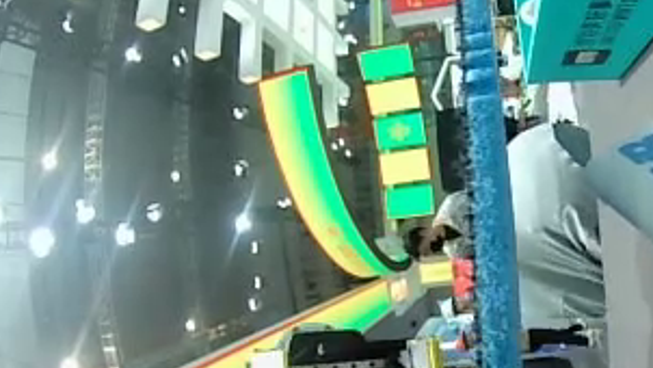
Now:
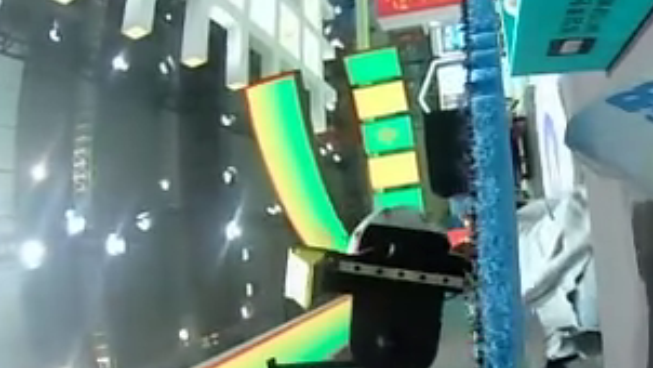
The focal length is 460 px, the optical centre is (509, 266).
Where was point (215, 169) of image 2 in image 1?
[226, 162]
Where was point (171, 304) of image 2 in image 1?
[179, 294]
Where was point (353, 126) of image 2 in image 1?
[365, 122]
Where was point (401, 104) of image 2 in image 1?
[413, 101]
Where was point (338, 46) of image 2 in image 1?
[351, 42]
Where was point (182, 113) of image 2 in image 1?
[194, 106]
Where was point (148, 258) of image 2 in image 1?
[156, 249]
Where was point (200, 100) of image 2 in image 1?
[212, 93]
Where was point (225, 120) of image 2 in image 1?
[238, 113]
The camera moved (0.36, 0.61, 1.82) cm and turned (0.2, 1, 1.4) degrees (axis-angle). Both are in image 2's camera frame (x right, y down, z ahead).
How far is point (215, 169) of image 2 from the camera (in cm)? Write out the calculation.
Match in image 1: (226, 162)
Lens distortion: too large to triangulate
Estimated depth ~ 577.5 cm
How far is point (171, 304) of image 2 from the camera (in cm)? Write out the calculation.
Match in image 1: (179, 294)
Lens distortion: too large to triangulate
Estimated depth ~ 486.8 cm
